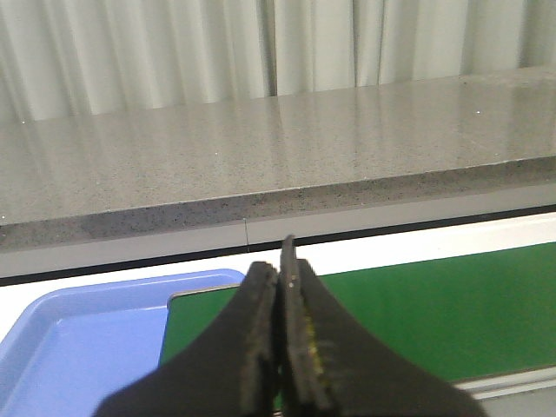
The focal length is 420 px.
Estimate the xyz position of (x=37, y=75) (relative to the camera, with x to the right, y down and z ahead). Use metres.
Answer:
(-0.606, -0.287, 1.080)

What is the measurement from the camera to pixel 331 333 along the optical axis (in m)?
0.078

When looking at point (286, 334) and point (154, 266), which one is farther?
point (154, 266)

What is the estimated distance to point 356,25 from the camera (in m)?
1.159

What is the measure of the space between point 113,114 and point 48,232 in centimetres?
63.9

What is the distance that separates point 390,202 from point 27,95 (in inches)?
37.88

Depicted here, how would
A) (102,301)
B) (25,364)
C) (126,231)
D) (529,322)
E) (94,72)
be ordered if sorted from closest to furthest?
(529,322) < (25,364) < (102,301) < (126,231) < (94,72)

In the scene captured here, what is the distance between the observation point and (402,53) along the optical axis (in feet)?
3.949

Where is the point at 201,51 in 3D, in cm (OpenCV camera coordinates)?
(-20.3, -36.4, 113.2)

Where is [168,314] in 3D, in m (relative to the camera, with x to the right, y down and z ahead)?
(-0.107, 0.121, 0.415)

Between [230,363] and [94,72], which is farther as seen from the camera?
[94,72]

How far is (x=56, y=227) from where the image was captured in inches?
22.74

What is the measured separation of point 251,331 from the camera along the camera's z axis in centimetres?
8.0

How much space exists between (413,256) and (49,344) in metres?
0.462

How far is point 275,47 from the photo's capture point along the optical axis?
3.790 feet

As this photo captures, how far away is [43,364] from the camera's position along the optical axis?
1.500 ft

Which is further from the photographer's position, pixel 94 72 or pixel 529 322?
pixel 94 72

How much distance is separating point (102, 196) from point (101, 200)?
15 millimetres

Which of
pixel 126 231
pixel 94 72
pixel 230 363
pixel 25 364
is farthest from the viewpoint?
pixel 94 72

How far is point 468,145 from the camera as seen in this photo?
2.278 feet

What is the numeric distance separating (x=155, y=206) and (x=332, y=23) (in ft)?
2.584

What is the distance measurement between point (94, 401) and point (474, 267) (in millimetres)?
395

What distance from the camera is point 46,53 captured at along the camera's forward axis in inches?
42.37
